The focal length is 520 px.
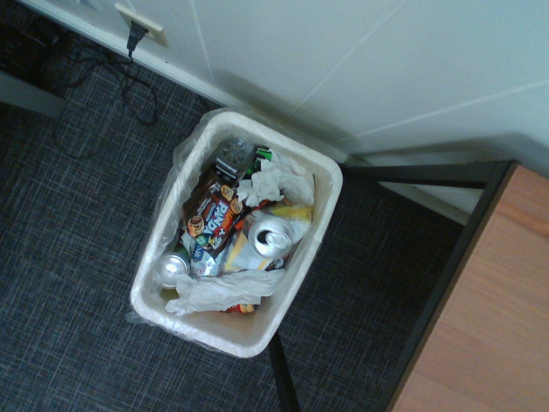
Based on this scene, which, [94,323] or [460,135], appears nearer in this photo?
[460,135]

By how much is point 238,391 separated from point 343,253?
37.1cm

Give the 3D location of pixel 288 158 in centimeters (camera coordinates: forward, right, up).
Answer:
(84.6, 2.1, 7.0)

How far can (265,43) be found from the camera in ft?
1.82

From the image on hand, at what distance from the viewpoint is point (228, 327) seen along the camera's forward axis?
844 mm

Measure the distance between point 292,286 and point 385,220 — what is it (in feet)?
1.32

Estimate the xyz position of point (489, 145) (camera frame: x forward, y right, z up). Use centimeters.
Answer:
(50.8, 20.7, 5.4)

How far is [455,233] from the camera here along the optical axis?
3.770 ft

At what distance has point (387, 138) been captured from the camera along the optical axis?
27.07 inches

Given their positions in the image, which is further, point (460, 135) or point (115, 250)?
point (115, 250)

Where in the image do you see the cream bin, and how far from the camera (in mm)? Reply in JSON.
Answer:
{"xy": [330, 184], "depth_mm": 824}

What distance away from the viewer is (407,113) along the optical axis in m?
0.54

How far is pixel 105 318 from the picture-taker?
107.7cm

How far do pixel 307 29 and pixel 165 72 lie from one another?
23.98 inches

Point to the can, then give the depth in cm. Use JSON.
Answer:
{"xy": [274, 239], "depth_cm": 83.0}

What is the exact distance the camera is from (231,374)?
3.658 feet

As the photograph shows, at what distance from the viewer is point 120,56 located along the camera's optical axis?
3.367ft

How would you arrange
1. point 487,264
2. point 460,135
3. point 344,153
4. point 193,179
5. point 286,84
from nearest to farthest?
point 487,264 < point 460,135 < point 286,84 < point 193,179 < point 344,153

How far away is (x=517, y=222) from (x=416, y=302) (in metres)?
0.81
